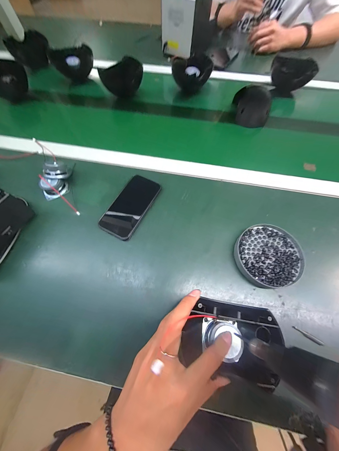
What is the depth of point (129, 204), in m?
0.351
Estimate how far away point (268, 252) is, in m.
0.302
